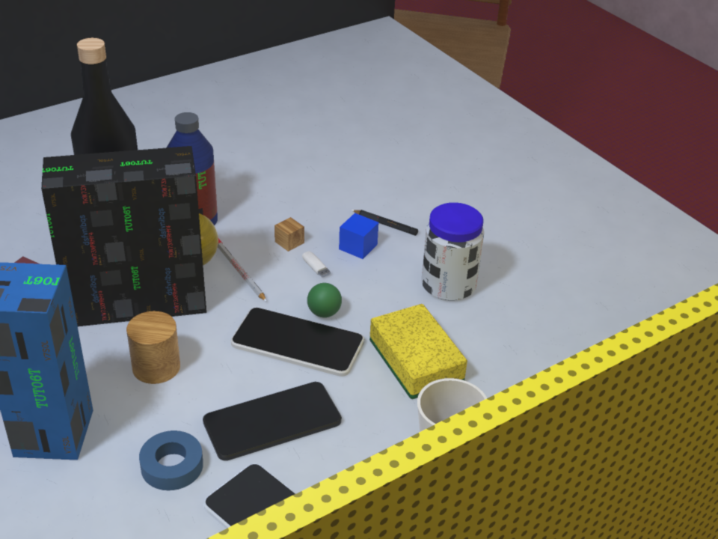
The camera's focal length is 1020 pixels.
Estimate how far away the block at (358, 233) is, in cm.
133.4
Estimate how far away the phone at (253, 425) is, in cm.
112.4
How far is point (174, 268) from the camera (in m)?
1.202
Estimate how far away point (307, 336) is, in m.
1.218
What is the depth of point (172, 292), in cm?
122.4
